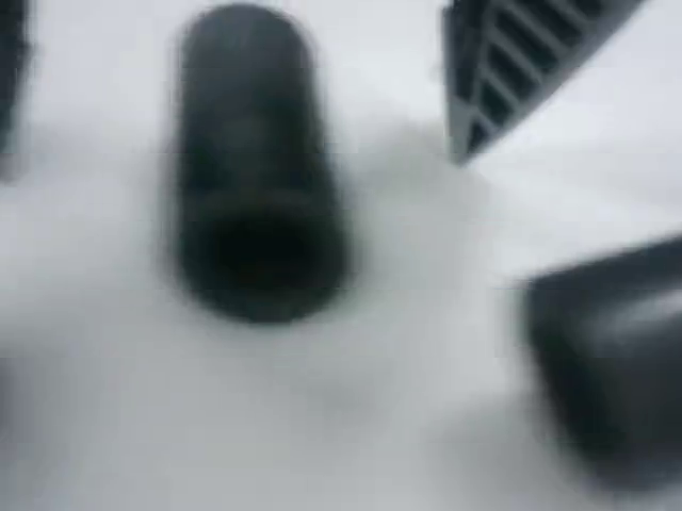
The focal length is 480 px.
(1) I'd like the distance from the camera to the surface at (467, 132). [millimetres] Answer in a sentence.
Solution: The distance from the camera to the surface at (467, 132) is 84 millimetres.
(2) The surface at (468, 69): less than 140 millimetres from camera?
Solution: yes
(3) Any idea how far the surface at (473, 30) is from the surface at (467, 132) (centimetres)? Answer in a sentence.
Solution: A straight line from the surface at (473, 30) to the surface at (467, 132) would be 1.9 centimetres long.
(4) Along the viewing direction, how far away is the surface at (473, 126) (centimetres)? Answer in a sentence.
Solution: The surface at (473, 126) is at a depth of 8.2 centimetres.
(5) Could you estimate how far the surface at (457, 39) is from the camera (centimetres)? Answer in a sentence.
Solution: Looking through the camera, the surface at (457, 39) is about 7.1 centimetres away.
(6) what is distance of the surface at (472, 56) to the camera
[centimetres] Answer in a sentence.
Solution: The surface at (472, 56) has a depth from the camera of 7.1 centimetres.
